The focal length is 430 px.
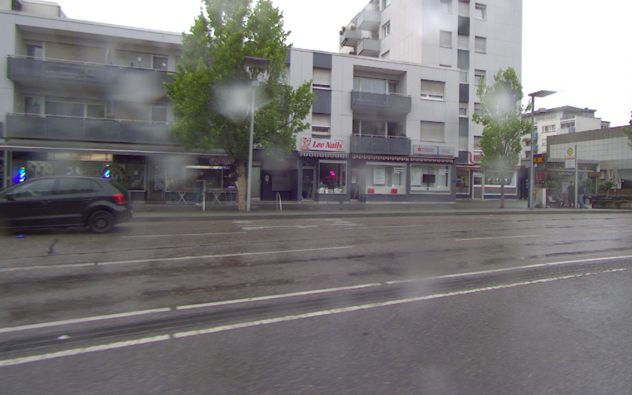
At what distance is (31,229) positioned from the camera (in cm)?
1015

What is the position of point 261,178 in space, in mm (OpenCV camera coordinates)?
(-3463, -1197, 28281)

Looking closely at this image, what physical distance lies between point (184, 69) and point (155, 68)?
7302 millimetres

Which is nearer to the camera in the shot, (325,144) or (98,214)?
(98,214)

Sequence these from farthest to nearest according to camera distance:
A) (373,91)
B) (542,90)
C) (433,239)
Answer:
(373,91) > (542,90) > (433,239)

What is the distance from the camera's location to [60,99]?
2430 centimetres

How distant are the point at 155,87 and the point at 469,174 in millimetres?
25185

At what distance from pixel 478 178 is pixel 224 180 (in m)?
22.2

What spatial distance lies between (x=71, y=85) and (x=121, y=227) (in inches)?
672

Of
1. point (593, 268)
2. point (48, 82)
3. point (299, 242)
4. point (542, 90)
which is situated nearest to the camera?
point (593, 268)

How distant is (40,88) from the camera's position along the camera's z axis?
23.7 m

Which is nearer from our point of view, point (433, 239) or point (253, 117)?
point (433, 239)

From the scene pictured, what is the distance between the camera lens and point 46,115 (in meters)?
22.4

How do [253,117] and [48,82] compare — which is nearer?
[253,117]

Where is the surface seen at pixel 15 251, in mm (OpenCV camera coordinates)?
(-4946, 850, 7530)

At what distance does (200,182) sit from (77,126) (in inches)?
261

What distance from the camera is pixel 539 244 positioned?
9.22 m

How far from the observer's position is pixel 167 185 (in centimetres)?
2448

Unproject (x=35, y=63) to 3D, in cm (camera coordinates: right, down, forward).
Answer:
(-1388, -643, 2225)

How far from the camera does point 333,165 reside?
97.0 feet

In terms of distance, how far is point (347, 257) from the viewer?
27.4 metres

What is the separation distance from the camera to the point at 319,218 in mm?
13769

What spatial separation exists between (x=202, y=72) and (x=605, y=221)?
15855 millimetres
